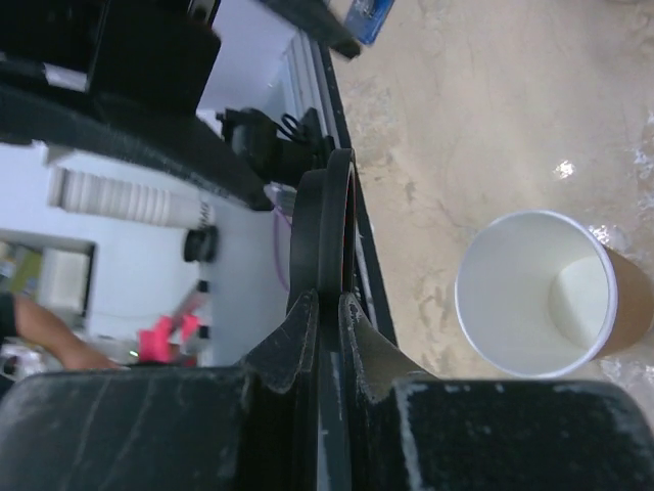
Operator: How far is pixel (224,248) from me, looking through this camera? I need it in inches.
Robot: 34.3 inches.
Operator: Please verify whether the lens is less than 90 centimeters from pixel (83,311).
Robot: Nope.
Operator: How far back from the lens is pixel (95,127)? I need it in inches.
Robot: 5.8 inches.
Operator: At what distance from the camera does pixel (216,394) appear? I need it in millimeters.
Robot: 32 millimeters.
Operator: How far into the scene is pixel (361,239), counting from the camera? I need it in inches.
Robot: 19.2 inches.
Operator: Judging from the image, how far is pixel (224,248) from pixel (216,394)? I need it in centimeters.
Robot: 87.1 centimeters.
